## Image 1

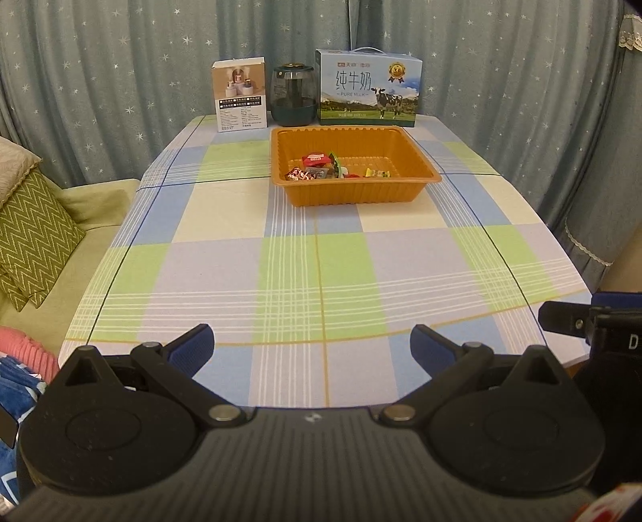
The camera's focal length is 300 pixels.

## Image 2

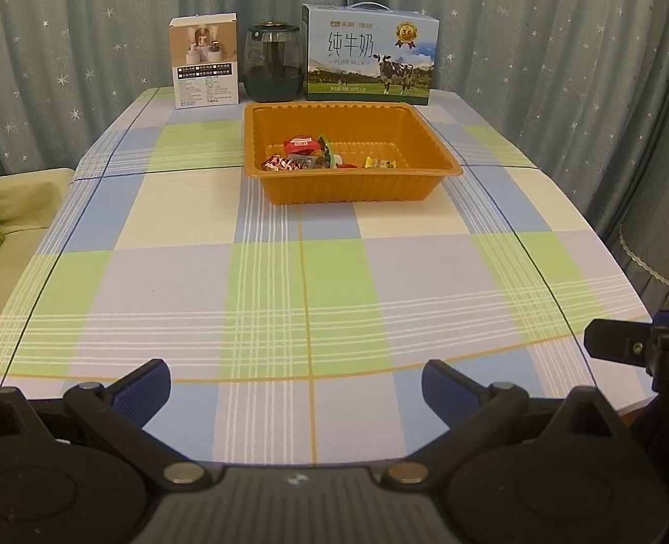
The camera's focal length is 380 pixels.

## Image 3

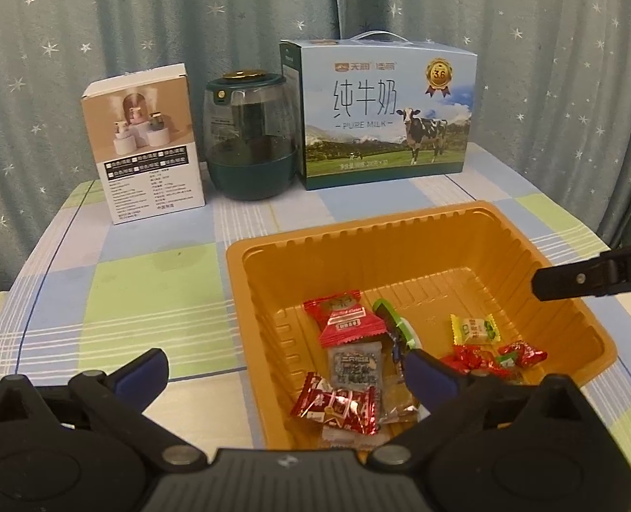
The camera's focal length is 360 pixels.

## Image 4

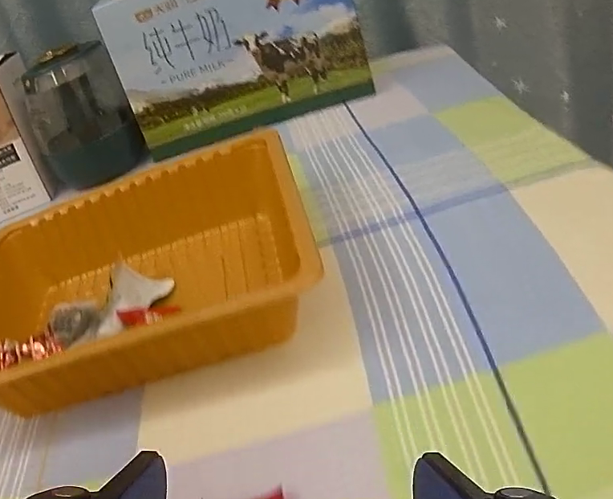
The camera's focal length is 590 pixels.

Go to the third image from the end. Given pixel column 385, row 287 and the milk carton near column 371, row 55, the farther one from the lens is the milk carton near column 371, row 55.
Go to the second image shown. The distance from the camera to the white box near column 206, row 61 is 0.650 m.
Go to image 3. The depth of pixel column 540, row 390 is 0.075 m.
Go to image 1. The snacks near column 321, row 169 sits 0.538 m from the camera.
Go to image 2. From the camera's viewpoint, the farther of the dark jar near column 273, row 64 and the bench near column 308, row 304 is the dark jar.
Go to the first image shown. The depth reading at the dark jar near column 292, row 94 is 0.693 m.
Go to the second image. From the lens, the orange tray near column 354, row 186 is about 0.471 m away.
